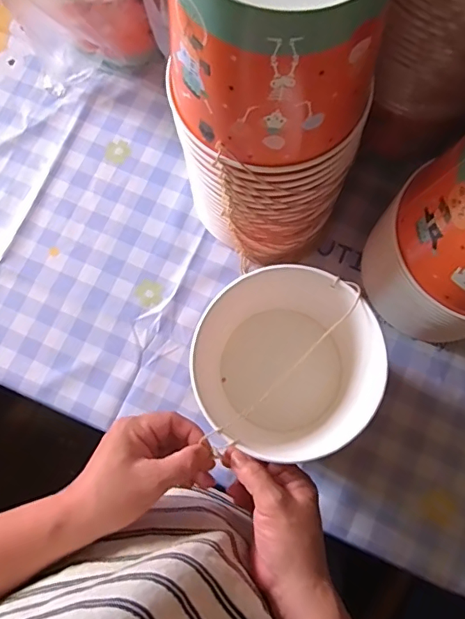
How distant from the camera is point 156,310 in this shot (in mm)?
570

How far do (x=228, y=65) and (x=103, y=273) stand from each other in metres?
0.348

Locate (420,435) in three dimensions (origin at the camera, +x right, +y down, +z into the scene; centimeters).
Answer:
(20.4, 13.6, 53.6)

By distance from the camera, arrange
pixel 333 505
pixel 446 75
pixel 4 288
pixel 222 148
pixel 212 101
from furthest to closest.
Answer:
1. pixel 4 288
2. pixel 333 505
3. pixel 446 75
4. pixel 222 148
5. pixel 212 101

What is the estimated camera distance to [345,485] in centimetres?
52.9

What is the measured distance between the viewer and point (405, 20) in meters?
0.358

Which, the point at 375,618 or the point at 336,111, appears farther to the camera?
the point at 375,618

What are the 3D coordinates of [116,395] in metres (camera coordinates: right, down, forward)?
(-0.127, 0.093, 0.553)

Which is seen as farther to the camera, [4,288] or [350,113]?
[4,288]

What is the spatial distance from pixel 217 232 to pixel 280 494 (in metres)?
0.315

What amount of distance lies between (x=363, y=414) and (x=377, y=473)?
15.3 centimetres

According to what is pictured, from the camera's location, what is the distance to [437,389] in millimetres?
544

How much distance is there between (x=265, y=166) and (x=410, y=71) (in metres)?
0.158

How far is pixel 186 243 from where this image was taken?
58.5 centimetres

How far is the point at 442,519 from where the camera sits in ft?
1.712

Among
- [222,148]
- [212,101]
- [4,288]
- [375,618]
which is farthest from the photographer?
[375,618]

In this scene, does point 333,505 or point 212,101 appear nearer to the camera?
point 212,101

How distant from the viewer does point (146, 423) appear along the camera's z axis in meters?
0.404

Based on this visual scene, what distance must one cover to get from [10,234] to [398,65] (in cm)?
46.3

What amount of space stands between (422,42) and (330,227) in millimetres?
242

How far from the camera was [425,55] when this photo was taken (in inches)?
14.85

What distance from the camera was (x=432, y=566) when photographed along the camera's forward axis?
512 mm

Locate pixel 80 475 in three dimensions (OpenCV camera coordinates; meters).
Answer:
(-0.117, 0.128, 0.394)
